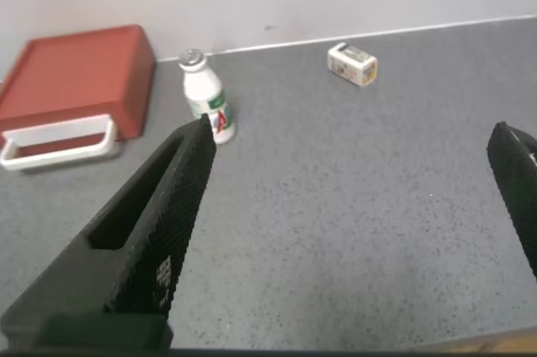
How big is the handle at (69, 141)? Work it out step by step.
Actual size ≈ 15.7 cm
Edge pixels: (0, 153), (117, 133)
Size in pixels = √((117 - 0)² + (153 - 133)²) = 119 px
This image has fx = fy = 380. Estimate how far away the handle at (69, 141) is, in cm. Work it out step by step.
Distance = focal length · actual size / size in pixels = 380 · 15.7 / 119 = 50.1 cm
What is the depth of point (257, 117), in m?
0.60
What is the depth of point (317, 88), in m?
0.64
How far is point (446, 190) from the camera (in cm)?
49.2
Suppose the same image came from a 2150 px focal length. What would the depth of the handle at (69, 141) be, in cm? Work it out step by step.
Distance = focal length · actual size / size in pixels = 2150 · 15.7 / 119 = 283.7 cm
